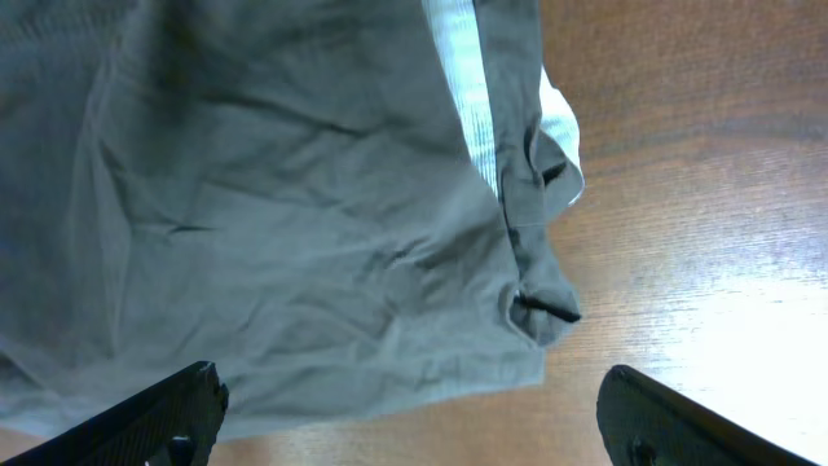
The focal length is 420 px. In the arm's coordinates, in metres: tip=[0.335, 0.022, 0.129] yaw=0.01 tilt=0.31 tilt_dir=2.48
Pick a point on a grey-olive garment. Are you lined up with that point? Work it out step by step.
Grey-olive garment: at (260, 225)
Where the gripper would land: (463, 263)
Gap right in the image ≈ -0.103 m
Gap up in the image ≈ 0.009 m
Image right, in the arm's axes = (cos(yaw), sin(yaw)) = (cos(0.01), sin(0.01)) = (1.000, 0.010)
Image up, in the arm's axes = (-sin(yaw), cos(yaw)) = (-0.010, 1.000)
Move = gap right · image right + gap up · image up = -0.103 · (1.000, 0.010) + 0.009 · (-0.010, 1.000) = (-0.103, 0.008) m
New position = tip + move = (0.335, 0.022) + (-0.103, 0.008) = (0.232, 0.030) m
Distance to move = √((-0.103)² + 0.008²) = 0.103 m
Lined up (within 0.02 m)? 0.103 ≥ 0.02, so no
